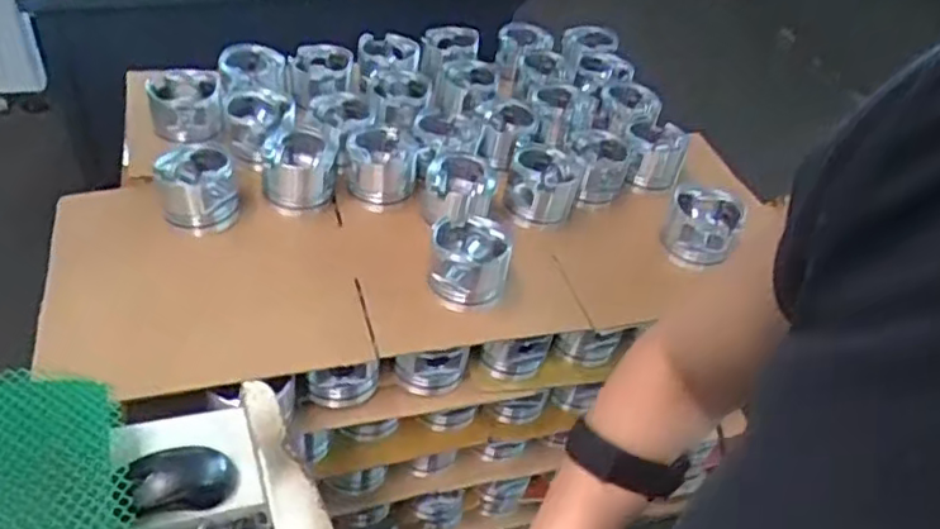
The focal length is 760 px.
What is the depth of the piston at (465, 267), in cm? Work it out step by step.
Opposite edges: (470, 215), (470, 307)
True size ≈ 13.2 cm
Apparent size = 307 - 215 = 92 px
Distance from the camera = focal length · true size / apparent size = 760 · 13.2 / 92 = 109.0 cm
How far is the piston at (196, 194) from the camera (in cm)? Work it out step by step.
Opposite edges: (197, 144), (196, 234)
True size ≈ 13.4 cm
Apparent size = √((197 - 196)² + (234 - 144)²) = 90 px
Distance from the camera = focal length · true size / apparent size = 760 · 13.4 / 90 = 113.2 cm
